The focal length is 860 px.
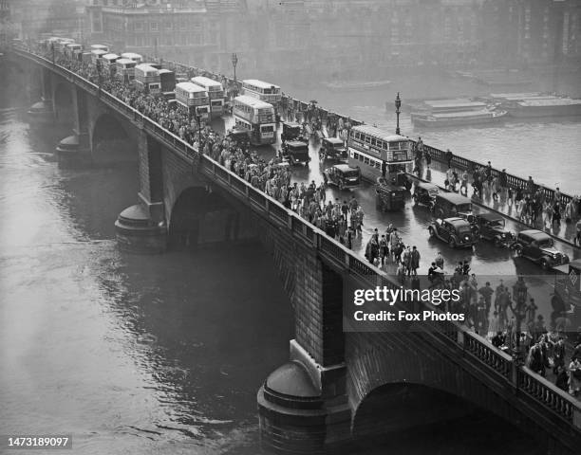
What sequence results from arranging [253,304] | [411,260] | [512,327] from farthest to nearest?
[253,304] > [411,260] > [512,327]

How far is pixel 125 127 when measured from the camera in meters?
75.3

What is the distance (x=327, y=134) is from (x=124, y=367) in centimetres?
2502

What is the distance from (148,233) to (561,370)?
4236 centimetres

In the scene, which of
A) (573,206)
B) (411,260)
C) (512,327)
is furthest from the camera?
(573,206)

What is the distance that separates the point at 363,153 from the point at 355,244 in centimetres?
1265

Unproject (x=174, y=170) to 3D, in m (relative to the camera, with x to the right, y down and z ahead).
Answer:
(-7.77, -3.84, 57.62)

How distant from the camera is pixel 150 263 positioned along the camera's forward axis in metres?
59.0

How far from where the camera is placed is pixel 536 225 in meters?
37.1

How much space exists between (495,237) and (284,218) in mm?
8786

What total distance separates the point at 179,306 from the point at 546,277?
25.7 metres

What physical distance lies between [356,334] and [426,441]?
5.46m

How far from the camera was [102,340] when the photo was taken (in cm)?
4597

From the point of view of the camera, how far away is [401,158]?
4438 cm

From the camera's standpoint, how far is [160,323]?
159 ft

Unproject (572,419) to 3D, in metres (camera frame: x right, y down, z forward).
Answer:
(6.52, 4.44, 19.92)

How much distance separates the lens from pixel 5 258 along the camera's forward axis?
198ft

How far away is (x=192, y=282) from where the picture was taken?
54500 mm

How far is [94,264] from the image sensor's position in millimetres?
58938

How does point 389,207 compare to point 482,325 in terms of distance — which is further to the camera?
point 389,207

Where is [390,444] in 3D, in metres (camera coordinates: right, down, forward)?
(3.89, 8.43, 33.53)

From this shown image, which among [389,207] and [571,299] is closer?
[571,299]

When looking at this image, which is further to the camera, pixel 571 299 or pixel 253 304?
pixel 253 304
